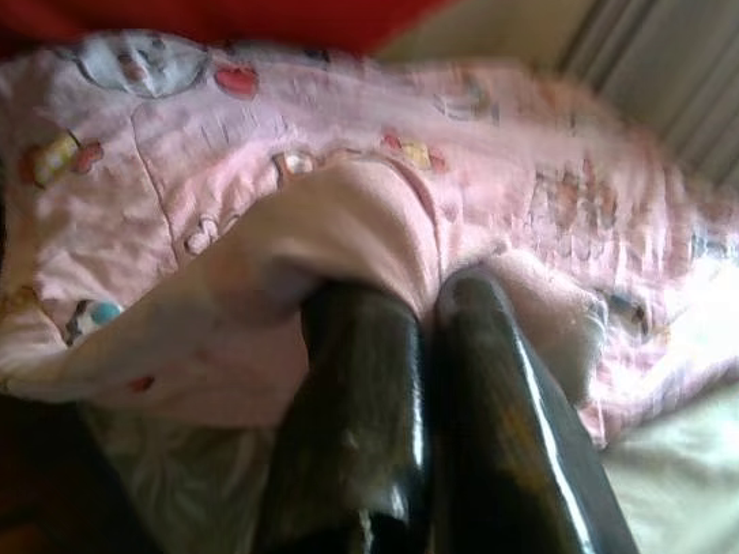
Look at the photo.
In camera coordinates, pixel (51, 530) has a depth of 800 millimeters.
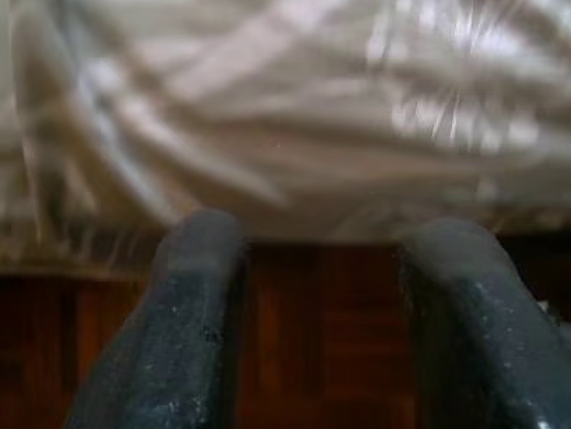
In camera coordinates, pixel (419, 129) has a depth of 240 millimeters.
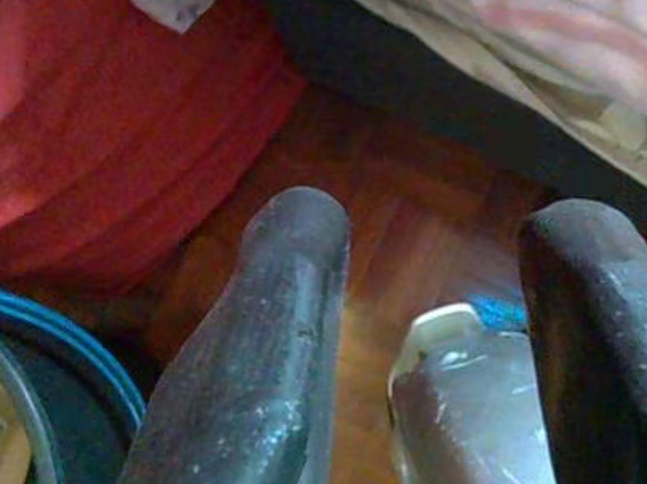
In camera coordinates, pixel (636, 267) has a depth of 72 millimeters.
